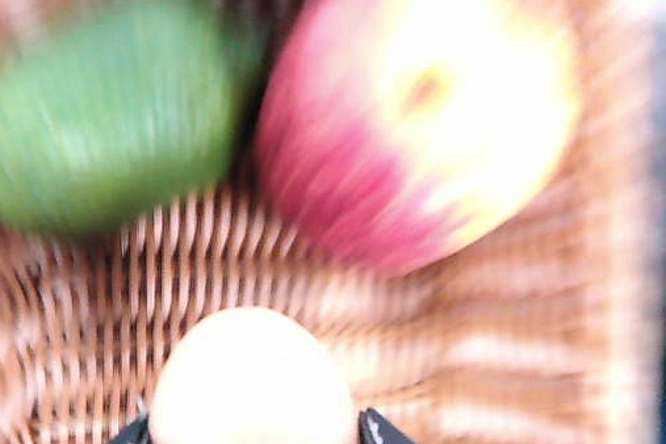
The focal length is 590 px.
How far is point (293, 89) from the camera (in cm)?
13.2
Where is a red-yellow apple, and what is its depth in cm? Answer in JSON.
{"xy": [422, 104], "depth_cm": 12.8}
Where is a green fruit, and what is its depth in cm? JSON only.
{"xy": [89, 129], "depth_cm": 13.6}
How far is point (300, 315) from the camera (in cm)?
19.6
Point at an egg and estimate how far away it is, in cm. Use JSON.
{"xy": [255, 435], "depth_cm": 10.1}
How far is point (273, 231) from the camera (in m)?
0.193
